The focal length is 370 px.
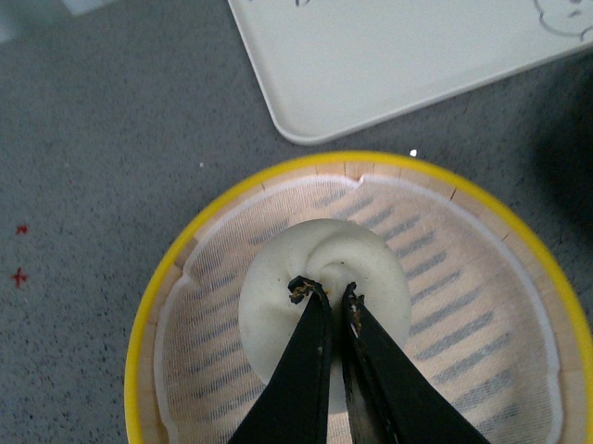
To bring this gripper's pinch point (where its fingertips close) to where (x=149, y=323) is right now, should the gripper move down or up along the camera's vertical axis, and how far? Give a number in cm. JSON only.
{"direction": "down", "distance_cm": 3.0}

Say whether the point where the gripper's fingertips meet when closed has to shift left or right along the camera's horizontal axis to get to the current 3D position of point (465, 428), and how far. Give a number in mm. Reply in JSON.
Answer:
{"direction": "right", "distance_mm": 18}

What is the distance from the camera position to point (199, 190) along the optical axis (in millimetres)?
299

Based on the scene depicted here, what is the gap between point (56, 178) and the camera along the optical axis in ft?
1.101

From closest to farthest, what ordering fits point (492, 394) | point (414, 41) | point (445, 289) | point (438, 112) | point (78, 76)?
point (492, 394) < point (445, 289) < point (438, 112) < point (414, 41) < point (78, 76)

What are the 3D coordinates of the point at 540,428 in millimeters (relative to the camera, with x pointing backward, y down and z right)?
(-169, 93, 113)

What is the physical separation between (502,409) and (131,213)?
0.287 meters

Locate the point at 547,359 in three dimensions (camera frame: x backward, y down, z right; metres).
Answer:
(-0.176, 0.063, 0.120)

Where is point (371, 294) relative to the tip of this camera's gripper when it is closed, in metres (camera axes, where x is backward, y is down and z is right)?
(-0.001, -0.003, 0.012)

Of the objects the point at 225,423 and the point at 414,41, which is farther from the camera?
the point at 414,41

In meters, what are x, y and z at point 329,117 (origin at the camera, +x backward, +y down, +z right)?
(-0.306, -0.092, 0.027)

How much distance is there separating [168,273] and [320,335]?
14.7 cm

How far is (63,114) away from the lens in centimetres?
37.2

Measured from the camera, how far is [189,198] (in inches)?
11.72

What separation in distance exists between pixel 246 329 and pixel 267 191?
5.08 inches

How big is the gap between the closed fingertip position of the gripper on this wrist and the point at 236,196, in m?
0.131

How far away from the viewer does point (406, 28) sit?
34.1cm

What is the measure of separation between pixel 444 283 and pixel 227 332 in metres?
0.130

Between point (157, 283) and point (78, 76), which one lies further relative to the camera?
point (78, 76)

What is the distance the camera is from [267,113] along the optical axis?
32.2 centimetres

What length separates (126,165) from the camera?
1.073ft

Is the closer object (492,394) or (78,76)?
(492,394)

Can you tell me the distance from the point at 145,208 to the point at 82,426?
16.0 centimetres

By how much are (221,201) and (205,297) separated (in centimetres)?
6.1

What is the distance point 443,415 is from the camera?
0.060 m

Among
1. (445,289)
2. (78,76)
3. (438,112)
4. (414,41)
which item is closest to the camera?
(445,289)

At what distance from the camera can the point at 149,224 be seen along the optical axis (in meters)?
0.296
